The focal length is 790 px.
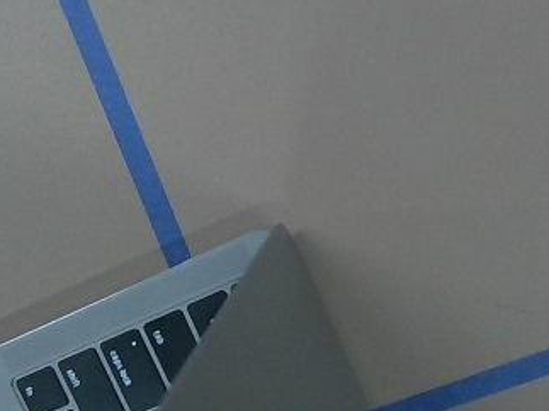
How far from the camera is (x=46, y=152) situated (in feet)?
1.007

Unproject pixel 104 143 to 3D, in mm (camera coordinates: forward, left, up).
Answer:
(305, 66, 24)

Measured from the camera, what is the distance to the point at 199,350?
0.641 ft

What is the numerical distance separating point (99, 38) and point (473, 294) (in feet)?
0.571

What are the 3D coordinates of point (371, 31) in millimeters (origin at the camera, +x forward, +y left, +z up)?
(297, -36, 64)

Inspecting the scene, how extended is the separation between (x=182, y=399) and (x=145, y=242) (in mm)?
141

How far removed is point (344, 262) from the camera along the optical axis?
1.009 feet

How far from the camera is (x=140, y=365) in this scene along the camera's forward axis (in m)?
0.304

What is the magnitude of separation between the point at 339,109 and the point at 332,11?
3.6 cm

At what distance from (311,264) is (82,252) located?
9.1 centimetres

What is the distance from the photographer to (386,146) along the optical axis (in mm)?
302

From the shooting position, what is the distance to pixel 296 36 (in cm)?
29.8

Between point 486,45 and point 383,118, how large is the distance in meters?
0.045

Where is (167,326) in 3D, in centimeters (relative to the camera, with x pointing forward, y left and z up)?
(30.2, 4.1, -4.7)

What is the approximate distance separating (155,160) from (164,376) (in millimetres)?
84

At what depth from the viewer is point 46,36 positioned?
0.302m

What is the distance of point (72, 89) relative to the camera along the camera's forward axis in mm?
304

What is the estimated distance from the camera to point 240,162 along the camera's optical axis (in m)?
0.304
